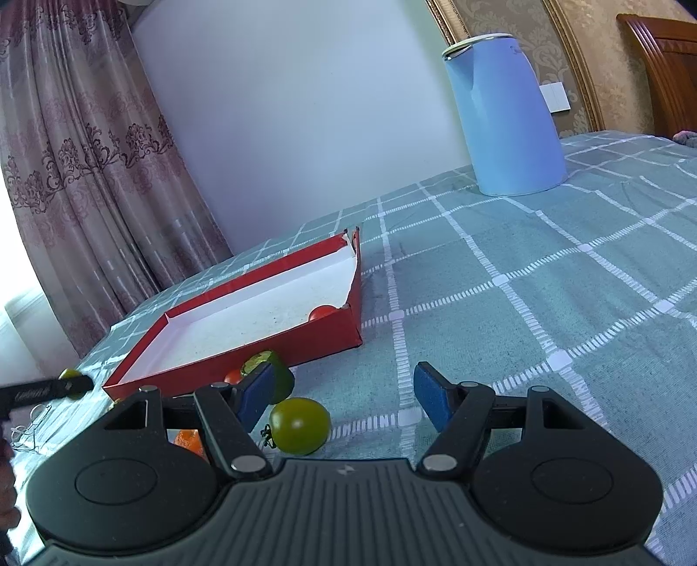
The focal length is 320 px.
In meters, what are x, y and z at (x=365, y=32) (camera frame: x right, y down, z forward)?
(0.072, -0.877, 0.850)

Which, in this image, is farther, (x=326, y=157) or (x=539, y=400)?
(x=326, y=157)

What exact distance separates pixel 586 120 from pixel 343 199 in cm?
92.0

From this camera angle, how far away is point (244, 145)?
3.957 ft

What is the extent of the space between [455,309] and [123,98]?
159.8 cm

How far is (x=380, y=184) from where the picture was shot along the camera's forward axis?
113.8 centimetres

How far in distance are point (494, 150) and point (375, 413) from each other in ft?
1.256

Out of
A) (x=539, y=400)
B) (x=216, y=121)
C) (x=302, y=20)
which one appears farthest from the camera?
(x=216, y=121)

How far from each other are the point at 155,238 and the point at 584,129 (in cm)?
155.9

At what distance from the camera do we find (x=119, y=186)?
0.979 m

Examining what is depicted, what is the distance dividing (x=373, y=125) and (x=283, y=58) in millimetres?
442

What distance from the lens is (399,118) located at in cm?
98.9

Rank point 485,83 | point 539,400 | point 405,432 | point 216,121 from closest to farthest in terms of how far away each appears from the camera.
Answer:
point 539,400 < point 405,432 < point 485,83 < point 216,121

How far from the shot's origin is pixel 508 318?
0.656 ft

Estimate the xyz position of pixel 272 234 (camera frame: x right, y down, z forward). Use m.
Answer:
(-0.315, -0.242, 1.387)

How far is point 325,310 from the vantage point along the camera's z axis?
0.267 m

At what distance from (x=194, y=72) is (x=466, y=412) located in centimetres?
155.6

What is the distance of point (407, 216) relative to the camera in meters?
0.477

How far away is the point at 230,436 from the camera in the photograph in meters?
0.065

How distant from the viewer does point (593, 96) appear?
622mm

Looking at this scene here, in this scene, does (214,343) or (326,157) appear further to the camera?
(326,157)

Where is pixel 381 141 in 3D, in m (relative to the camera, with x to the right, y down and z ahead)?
(0.129, -0.519, 1.052)

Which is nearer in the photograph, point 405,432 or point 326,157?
point 405,432
